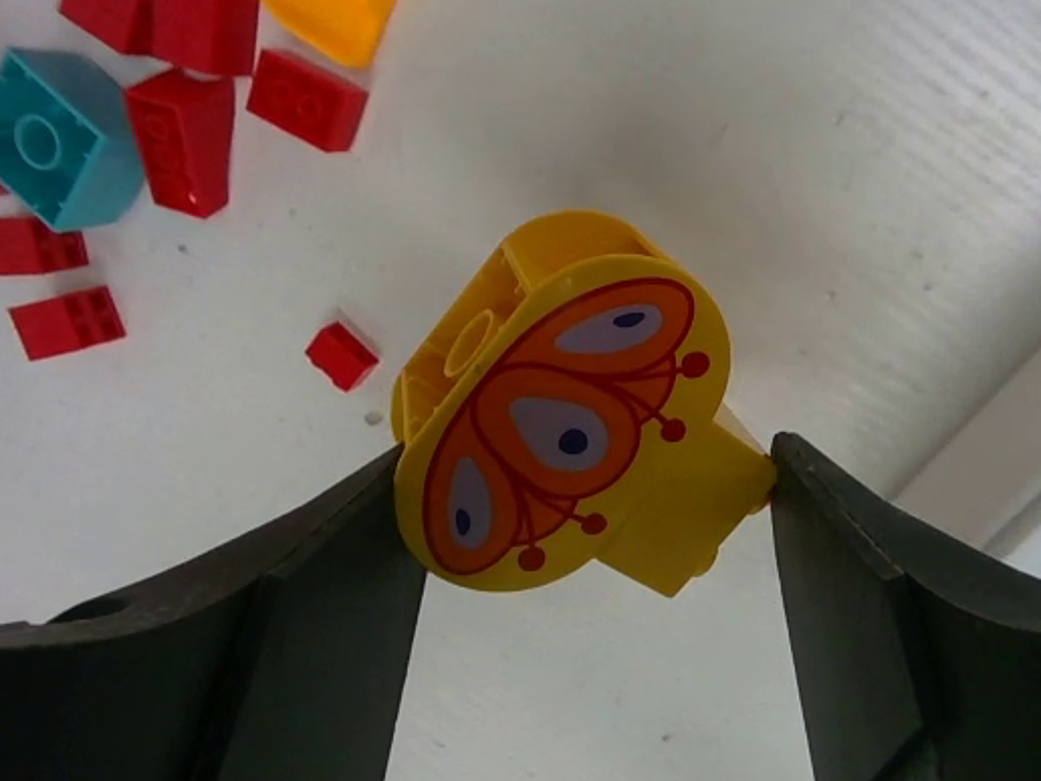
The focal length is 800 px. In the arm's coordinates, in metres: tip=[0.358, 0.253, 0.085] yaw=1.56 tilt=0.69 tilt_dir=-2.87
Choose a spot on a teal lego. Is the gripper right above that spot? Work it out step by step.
Teal lego: pixel (59, 148)
Spot straight below the gripper: (603, 454)
Error right in the picture: about -0.142 m
Error up in the picture: about 0.059 m
Picture right, in the arm's axes = (cos(yaw), sin(yaw)) = (cos(1.56), sin(1.56)) = (0.011, 1.000)
Picture up, in the arm's axes = (-sin(yaw), cos(yaw)) = (-1.000, 0.011)
Move = error right * picture right + error up * picture up = -0.142 * (0.011, 1.000) + 0.059 * (-1.000, 0.011) = (-0.061, -0.141) m
Target = tip + move = (0.358, 0.253) + (-0.061, -0.141) = (0.297, 0.112) m
Length of the move = sqrt((-0.061)^2 + (-0.141)^2) = 0.154 m
Lined up (within 0.02 m)? 0.154 >= 0.02, so no
